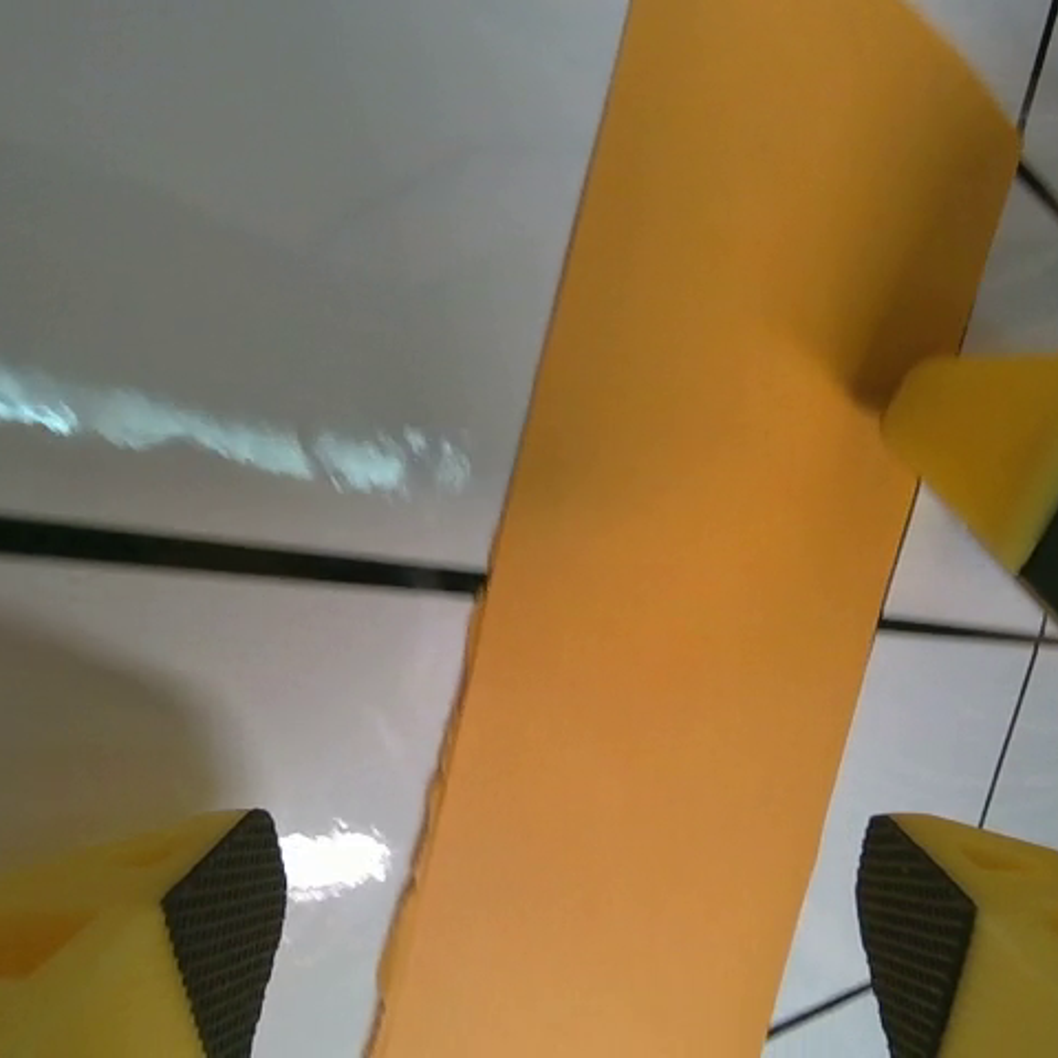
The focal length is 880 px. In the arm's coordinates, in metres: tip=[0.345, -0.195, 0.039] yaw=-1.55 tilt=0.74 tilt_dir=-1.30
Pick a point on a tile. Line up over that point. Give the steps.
Tile: at (56, 706)
Spot straight below the gripper: (416, 742)
Error right in the image ≈ -0.041 m
Error up in the image ≈ 0.019 m
Image right, in the arm's axes = (cos(yaw), sin(yaw)) = (cos(-1.55), sin(-1.55)) = (0.021, -1.000)
Image up, in the arm's axes = (-sin(yaw), cos(yaw)) = (1.000, 0.021)
Move = error right × image right + error up × image up = -0.041 × (0.021, -1.000) + 0.019 × (1.000, 0.021) = (0.018, 0.041) m
Goal = tip + move = (0.345, -0.195) + (0.018, 0.041) = (0.363, -0.154) m
Distance to move = √(0.018² + 0.041²) = 0.045 m
Lined up before moving (within 0.02 m)? 0.045 ≥ 0.02, so no
